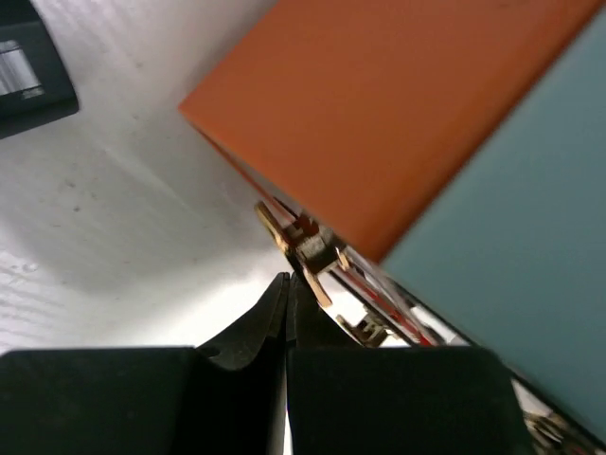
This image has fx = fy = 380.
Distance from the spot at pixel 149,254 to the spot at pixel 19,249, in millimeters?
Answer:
35 millimeters
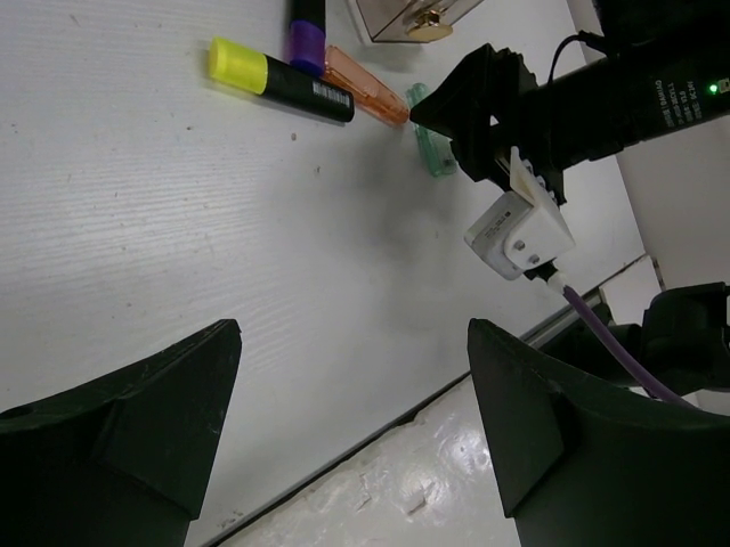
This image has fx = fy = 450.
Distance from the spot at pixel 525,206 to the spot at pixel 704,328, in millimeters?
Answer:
230 millimeters
